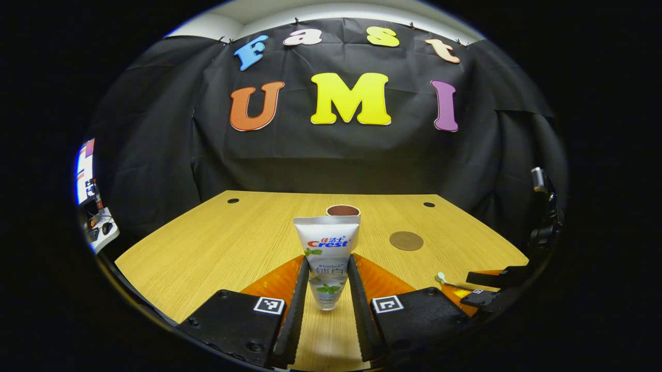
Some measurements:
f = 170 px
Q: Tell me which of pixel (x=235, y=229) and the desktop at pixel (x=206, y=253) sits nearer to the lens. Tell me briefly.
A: The desktop at pixel (x=206, y=253).
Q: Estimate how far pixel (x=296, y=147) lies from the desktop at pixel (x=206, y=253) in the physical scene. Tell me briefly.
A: Looks like 554 mm.
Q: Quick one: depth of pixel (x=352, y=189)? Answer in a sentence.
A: I'd estimate 701 mm.
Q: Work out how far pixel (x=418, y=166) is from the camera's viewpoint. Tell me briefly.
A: Maybe 649 mm.
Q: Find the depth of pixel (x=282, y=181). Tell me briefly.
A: 704 mm, roughly.
